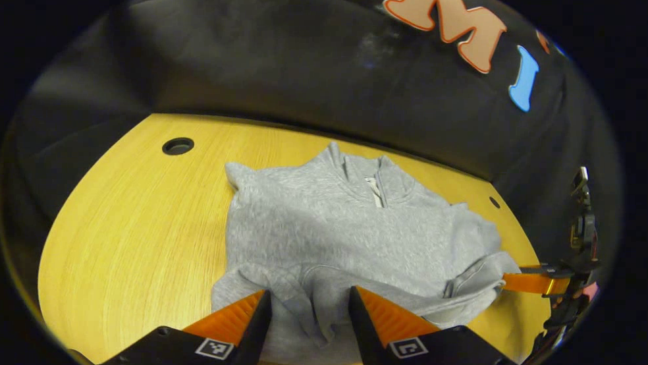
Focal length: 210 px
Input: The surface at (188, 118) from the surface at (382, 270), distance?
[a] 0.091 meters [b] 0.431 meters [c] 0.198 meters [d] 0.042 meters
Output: b
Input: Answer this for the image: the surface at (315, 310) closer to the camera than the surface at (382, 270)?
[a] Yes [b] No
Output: a
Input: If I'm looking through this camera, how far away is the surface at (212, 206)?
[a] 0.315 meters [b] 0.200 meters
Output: b
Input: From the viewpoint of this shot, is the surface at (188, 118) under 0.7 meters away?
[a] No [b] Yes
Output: b
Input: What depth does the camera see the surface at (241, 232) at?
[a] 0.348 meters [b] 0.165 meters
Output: b
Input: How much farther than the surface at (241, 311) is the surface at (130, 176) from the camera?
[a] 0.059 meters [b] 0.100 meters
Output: b
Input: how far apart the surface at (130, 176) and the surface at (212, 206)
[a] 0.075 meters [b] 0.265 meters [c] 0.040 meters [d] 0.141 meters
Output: d
